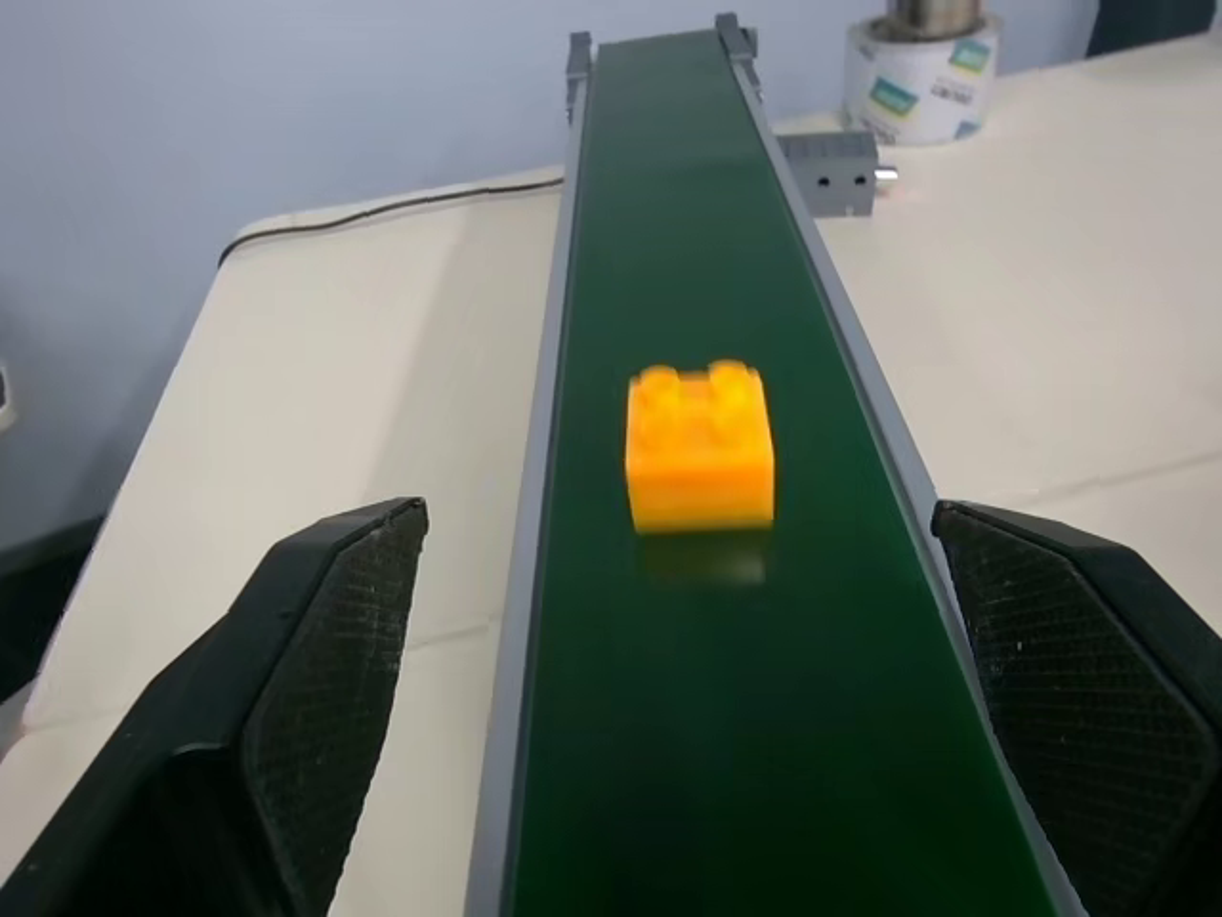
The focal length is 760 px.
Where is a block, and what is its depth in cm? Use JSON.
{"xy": [701, 449], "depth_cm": 15.2}
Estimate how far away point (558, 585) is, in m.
0.151
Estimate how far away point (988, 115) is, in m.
0.489
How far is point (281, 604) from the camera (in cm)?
6.8
